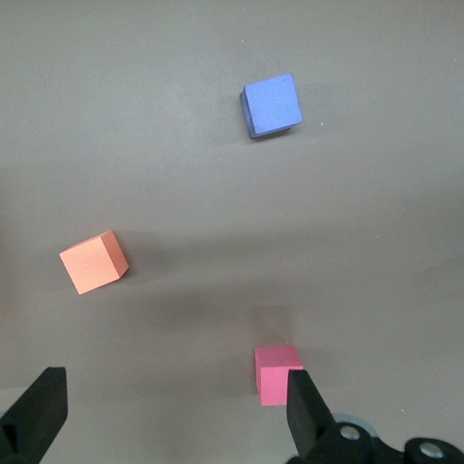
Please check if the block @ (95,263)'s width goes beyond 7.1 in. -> Nope
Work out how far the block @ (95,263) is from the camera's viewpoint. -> 0.480 m
